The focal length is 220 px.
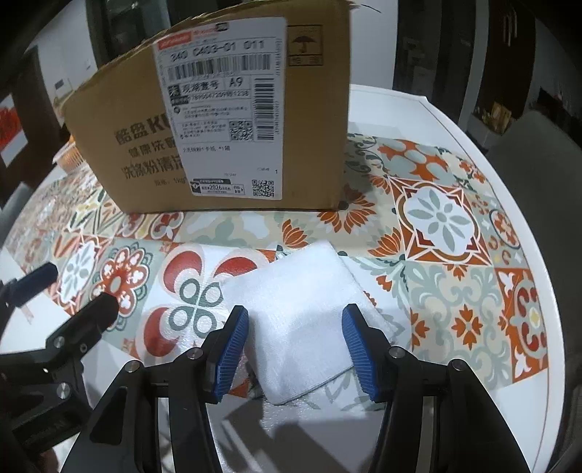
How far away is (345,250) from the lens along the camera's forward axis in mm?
152

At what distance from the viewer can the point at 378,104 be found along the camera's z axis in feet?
1.088

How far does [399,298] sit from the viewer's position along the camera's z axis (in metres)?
0.129

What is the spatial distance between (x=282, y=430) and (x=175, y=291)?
0.115m

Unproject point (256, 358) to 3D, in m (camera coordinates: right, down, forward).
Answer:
(-0.020, 0.059, 0.112)

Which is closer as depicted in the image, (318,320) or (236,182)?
(318,320)

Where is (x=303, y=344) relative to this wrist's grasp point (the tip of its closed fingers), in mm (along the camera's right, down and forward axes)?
(4, 14, -14)

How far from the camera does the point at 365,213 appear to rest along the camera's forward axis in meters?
0.172

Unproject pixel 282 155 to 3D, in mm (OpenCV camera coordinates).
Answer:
(-7, -60, 132)

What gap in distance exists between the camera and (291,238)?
0.161 m

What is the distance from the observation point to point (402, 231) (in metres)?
0.158

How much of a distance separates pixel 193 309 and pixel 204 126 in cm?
11.7

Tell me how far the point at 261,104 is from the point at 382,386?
0.458 feet

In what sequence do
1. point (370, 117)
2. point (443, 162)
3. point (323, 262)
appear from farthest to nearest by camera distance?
point (370, 117) → point (443, 162) → point (323, 262)

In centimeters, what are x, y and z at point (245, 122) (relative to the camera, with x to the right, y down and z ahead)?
(-2.8, -7.4, 11.2)

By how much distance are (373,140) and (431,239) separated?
0.156 meters

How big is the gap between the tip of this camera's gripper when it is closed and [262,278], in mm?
30

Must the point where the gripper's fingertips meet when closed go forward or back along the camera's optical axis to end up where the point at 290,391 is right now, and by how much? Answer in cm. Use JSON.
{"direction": "back", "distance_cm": 2.8}

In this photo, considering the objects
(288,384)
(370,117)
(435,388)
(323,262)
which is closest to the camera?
(435,388)

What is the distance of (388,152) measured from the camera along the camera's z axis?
0.737ft

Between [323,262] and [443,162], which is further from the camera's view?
[443,162]

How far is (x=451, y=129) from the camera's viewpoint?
0.277 meters

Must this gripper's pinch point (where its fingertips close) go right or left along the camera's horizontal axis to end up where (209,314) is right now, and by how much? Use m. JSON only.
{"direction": "left", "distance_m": 0.055}

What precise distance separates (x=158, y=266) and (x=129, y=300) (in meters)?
0.038

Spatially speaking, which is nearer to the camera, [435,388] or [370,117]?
[435,388]

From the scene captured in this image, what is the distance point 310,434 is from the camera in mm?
88

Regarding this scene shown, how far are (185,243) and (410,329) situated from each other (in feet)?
0.570
